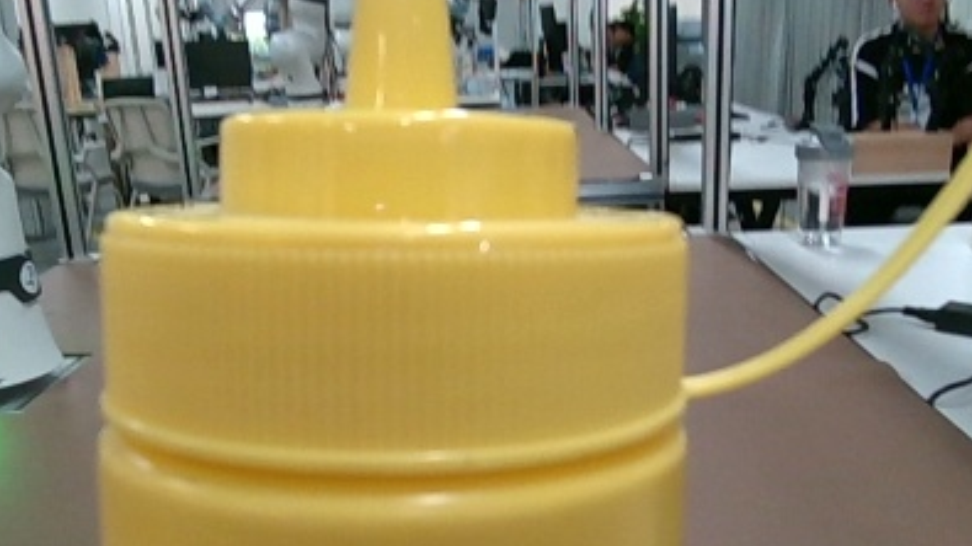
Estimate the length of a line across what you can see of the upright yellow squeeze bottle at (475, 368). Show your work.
Actual span: about 5.1 cm
Opposite edges: (104, 368), (682, 368)
Apparent span = 682 - 104 = 578 px
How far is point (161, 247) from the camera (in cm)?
7.6
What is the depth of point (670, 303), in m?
0.09
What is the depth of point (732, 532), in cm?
70.6
